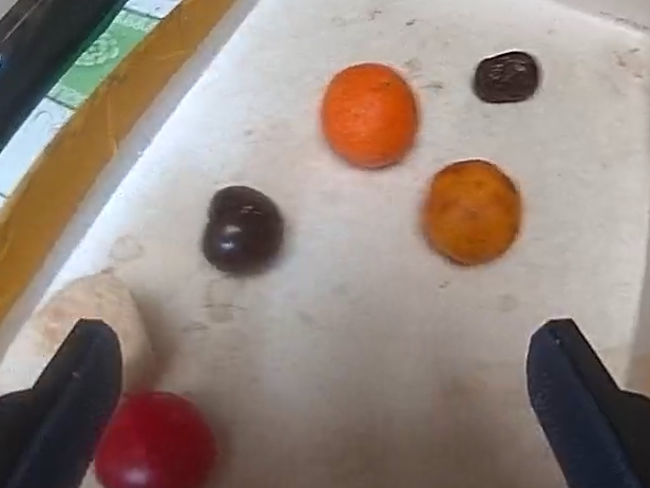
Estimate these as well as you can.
[request] Does a 80 mm opening suffice to grasp the orange at (369, 111) across its width? Reply YES or NO.
[reply] YES
[request] For this image, determine the depth of the orange at (369, 111). In millimetres, please. Number only.
[reply] 207
